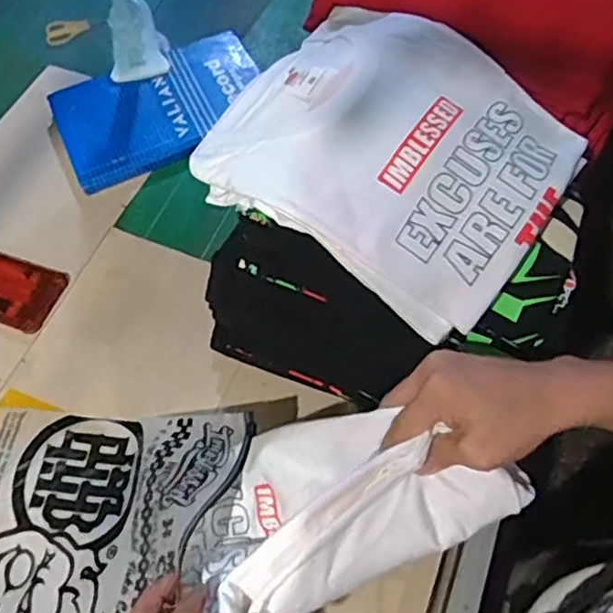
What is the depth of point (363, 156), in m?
0.491
